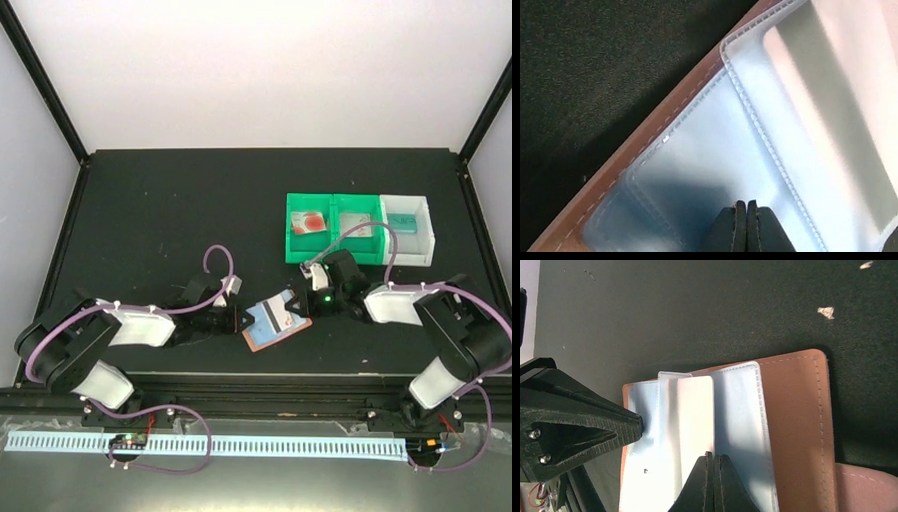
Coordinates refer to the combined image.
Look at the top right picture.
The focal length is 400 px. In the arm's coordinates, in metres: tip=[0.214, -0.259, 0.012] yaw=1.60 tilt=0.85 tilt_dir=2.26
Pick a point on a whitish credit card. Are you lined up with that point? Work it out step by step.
Whitish credit card: pixel (863, 76)
Where the gripper would land if lowered straight down: (718, 217)
Gap right in the picture ≈ 0.037 m
Gap up in the picture ≈ 0.038 m
Picture right, in the arm's axes = (cos(yaw), sin(yaw)) = (cos(1.60), sin(1.60)) = (-0.029, 1.000)
Picture up, in the arm's axes = (-sin(yaw), cos(yaw)) = (-1.000, -0.029)
Move = gap right * picture right + gap up * picture up = 0.037 * (-0.029, 1.000) + 0.038 * (-1.000, -0.029) = (-0.039, 0.036) m
Target = tip + move = (0.214, -0.259) + (-0.039, 0.036) = (0.175, -0.223) m
Length of the move = sqrt((-0.039)^2 + 0.036^2) = 0.053 m
Lined up (within 0.02 m)? 0.053 >= 0.02, so no
